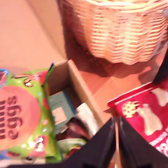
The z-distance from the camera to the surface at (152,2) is 23 centimetres.
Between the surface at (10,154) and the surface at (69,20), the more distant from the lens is the surface at (69,20).
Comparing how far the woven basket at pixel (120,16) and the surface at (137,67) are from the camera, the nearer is the woven basket at pixel (120,16).
